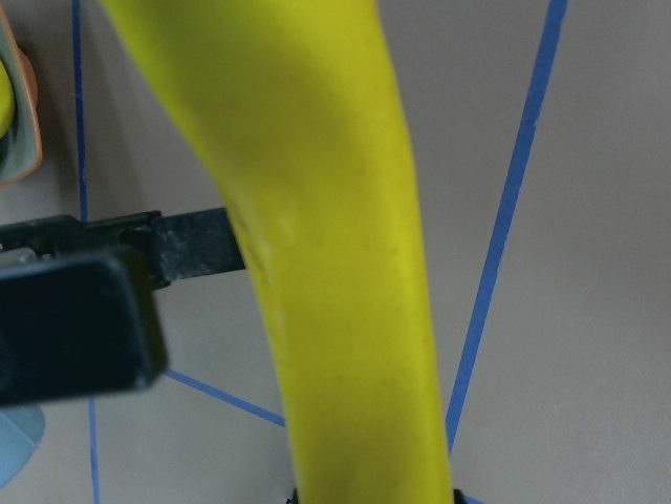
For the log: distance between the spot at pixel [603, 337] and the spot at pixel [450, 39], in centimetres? approximately 21.6 centimetres
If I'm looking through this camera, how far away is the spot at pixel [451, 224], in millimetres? approximately 337 millimetres
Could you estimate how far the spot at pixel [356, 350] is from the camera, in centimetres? approximately 10.3 centimetres
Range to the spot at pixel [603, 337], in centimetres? approximately 31.3 centimetres
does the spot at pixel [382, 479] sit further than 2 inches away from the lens yes
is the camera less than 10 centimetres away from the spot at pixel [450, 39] no
